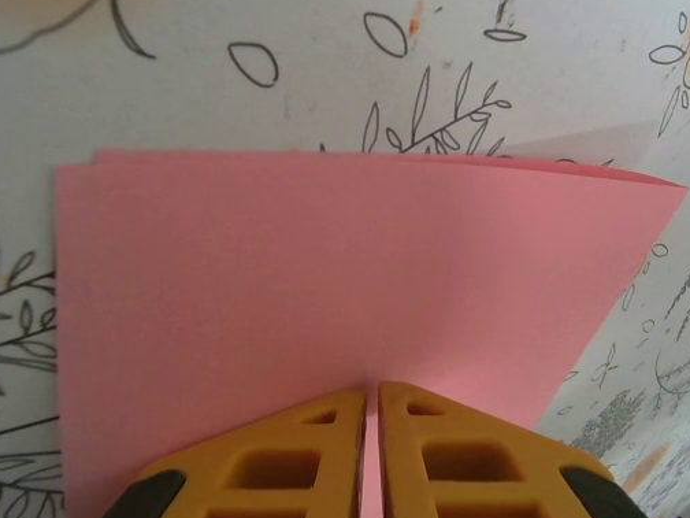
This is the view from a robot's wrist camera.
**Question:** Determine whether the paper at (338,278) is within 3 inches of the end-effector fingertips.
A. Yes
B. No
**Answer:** A

